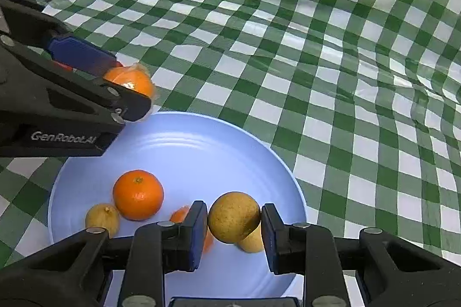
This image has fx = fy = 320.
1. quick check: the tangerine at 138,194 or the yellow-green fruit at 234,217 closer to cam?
The yellow-green fruit.
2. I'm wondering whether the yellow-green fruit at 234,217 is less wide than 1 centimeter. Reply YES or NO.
NO.
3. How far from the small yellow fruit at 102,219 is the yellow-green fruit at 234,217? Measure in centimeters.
Approximately 12.3 centimeters.
